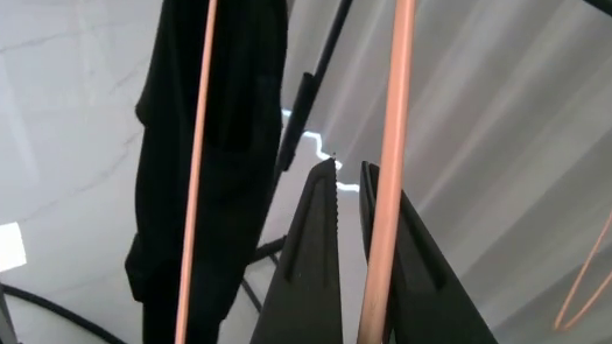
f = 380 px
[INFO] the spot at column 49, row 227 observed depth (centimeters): 118.6
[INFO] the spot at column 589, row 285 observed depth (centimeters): 98.1
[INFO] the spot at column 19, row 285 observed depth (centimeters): 104.5
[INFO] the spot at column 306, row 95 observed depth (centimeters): 85.2
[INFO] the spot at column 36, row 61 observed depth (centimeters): 168.0
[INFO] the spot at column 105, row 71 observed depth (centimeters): 177.1
